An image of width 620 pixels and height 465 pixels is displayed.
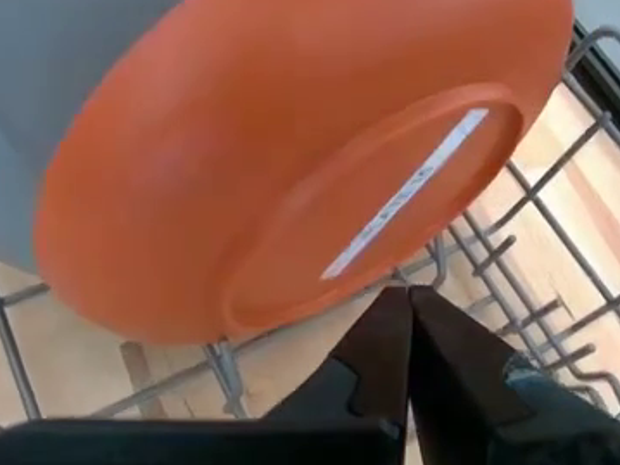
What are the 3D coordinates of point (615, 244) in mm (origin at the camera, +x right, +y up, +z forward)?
(198, -8, 345)

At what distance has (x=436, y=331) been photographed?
0.082m

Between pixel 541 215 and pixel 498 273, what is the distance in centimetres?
4.4

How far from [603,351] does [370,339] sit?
0.937 ft

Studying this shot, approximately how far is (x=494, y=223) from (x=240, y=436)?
321 mm

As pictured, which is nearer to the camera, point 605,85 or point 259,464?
point 259,464

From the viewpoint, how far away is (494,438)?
0.058 m

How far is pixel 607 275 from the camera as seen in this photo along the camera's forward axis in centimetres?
33.4

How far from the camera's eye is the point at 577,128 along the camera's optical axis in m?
0.389

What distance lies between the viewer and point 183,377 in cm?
26.5

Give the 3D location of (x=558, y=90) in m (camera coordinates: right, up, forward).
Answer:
(0.188, 0.107, 0.403)

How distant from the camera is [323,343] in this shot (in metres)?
0.289

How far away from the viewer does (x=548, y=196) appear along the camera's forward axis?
1.165ft

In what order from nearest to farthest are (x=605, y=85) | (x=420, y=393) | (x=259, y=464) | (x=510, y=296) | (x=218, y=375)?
(x=259, y=464) < (x=420, y=393) < (x=218, y=375) < (x=510, y=296) < (x=605, y=85)

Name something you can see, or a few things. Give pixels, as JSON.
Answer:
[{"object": "orange plate", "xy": [315, 135]}]

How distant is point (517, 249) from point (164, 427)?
325 millimetres

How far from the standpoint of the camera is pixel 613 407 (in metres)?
0.294

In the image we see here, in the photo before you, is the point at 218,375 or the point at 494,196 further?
the point at 494,196
